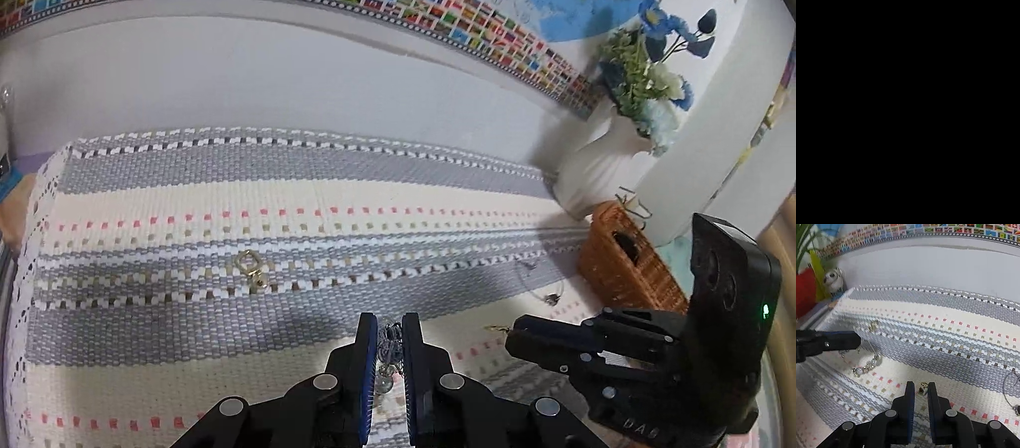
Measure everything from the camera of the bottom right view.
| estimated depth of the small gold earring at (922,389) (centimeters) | 14.9 |
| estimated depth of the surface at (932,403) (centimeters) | 8.6 |
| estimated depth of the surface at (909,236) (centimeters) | 24.3 |
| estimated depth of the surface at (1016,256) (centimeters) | 16.1 |
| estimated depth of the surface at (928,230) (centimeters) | 21.6 |
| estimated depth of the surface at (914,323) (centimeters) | 23.2 |
